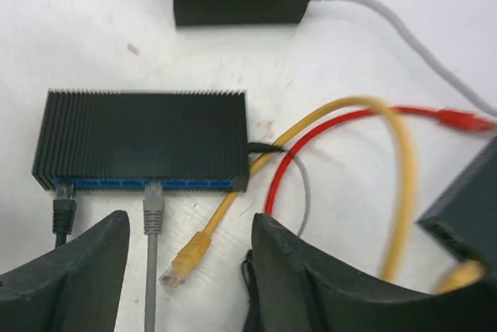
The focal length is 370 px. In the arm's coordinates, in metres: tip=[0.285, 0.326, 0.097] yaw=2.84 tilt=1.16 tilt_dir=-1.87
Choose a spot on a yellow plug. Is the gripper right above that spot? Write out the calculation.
Yellow plug: pixel (188, 259)
Where the gripper would land: (191, 242)
Offset right in the image ≈ -0.002 m
Offset up in the image ≈ -0.010 m
Image right, in the arm's axes = (cos(yaw), sin(yaw)) = (cos(2.84), sin(2.84)) = (-0.955, 0.297)
Image up, in the arm's axes = (-sin(yaw), cos(yaw)) = (-0.297, -0.955)
Move = offset right × image right + offset up × image up = -0.002 × (-0.955, 0.297) + (-0.010) × (-0.297, -0.955) = (0.005, 0.009) m
Target = tip + move = (0.285, 0.326) + (0.005, 0.009) = (0.290, 0.335) m
Length of the move = √(0.005² + 0.009²) = 0.010 m
Lined up (within 0.02 m)? 0.010 < 0.02, so yes
